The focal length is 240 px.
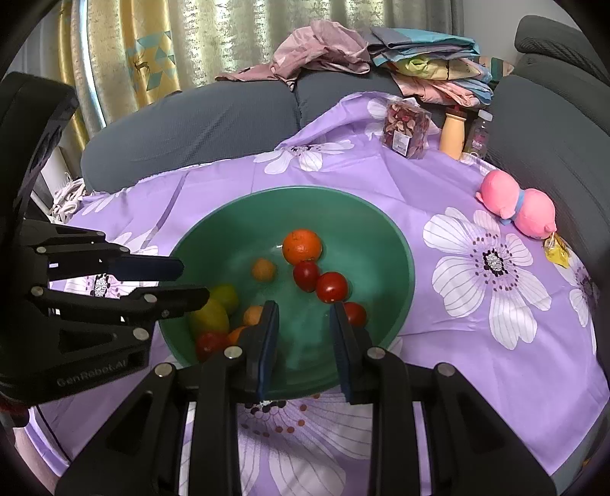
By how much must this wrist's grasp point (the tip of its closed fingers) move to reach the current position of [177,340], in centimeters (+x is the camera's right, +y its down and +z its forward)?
(-9.2, 2.8, 0.9)

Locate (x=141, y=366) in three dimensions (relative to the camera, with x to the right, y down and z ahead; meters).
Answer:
(-0.061, 0.043, 0.063)

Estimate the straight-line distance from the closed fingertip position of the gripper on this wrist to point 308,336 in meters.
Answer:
0.083

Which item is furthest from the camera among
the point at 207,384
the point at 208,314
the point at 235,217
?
the point at 235,217

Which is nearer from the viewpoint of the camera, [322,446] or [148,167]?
[322,446]

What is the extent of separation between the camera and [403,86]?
0.462 m

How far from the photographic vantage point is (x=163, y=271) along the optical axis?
14.0 centimetres

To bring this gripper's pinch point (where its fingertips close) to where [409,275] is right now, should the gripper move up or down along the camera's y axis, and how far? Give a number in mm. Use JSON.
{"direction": "up", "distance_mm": 20}

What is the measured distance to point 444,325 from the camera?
195mm

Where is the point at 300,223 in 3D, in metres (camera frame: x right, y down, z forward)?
(-0.006, -0.030, 0.260)

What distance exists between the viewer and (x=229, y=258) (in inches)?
9.87

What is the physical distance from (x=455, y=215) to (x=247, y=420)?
15.16 inches

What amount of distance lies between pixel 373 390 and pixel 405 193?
0.354 m

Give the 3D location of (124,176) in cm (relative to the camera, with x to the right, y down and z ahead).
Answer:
(-54.7, -22.1, 52.6)

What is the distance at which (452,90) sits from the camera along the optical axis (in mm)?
406

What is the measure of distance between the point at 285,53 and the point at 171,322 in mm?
627

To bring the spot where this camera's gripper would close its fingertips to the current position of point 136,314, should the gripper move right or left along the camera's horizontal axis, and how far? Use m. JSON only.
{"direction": "left", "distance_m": 0.076}

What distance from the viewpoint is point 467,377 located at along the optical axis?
151mm

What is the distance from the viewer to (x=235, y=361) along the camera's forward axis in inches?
2.85

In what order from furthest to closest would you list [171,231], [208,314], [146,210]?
[146,210] > [171,231] > [208,314]

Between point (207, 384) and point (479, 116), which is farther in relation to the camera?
point (479, 116)

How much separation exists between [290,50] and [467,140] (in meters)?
0.511

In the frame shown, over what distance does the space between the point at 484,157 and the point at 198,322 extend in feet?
2.260

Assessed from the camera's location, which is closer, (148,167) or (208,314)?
(208,314)

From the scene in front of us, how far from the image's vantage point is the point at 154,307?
0.306 feet

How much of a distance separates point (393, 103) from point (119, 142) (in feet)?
2.509

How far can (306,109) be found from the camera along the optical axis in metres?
0.505
